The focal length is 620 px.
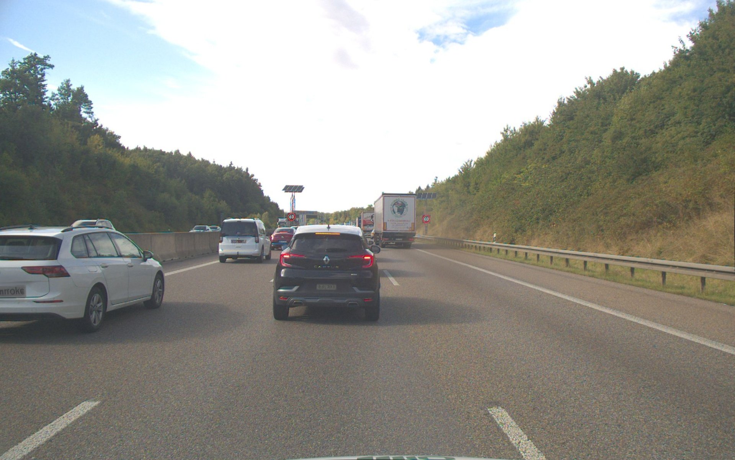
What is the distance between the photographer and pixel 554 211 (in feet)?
136

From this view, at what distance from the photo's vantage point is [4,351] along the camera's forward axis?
7.63m

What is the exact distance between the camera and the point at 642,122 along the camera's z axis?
148 feet

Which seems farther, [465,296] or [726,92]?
[726,92]

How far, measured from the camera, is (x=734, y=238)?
68.8ft

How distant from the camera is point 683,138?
3717 centimetres

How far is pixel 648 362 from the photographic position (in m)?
7.34

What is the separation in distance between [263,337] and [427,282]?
969 centimetres

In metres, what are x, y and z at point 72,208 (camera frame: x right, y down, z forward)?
(-31.85, -1.81, 65.35)

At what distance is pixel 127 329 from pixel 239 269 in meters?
12.8

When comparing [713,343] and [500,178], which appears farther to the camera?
[500,178]

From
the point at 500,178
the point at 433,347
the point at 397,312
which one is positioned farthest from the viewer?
the point at 500,178

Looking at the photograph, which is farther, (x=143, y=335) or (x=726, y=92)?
(x=726, y=92)

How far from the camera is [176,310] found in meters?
11.2

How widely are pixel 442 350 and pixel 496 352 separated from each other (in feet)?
2.20

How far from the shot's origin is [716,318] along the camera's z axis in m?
10.9

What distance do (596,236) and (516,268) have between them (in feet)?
29.0

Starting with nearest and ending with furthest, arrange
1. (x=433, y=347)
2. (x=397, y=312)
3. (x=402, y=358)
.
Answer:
(x=402, y=358)
(x=433, y=347)
(x=397, y=312)

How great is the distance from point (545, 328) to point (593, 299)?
4.46m

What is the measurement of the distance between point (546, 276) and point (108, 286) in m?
14.7

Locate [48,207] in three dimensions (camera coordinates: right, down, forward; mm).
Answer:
(-33083, -1814, 62808)

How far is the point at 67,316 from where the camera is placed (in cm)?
809

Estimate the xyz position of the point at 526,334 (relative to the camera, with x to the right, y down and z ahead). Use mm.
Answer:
(2282, 1531, 9206)
